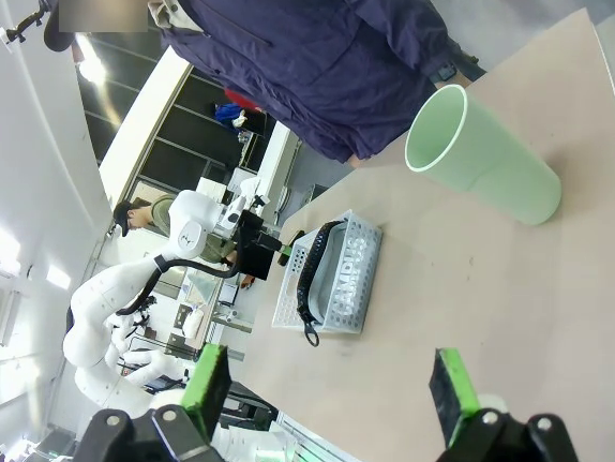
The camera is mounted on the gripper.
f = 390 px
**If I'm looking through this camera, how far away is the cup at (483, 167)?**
about 30.8 centimetres

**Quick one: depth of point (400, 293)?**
about 57.0 centimetres

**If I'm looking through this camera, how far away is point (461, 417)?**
about 10.9 centimetres

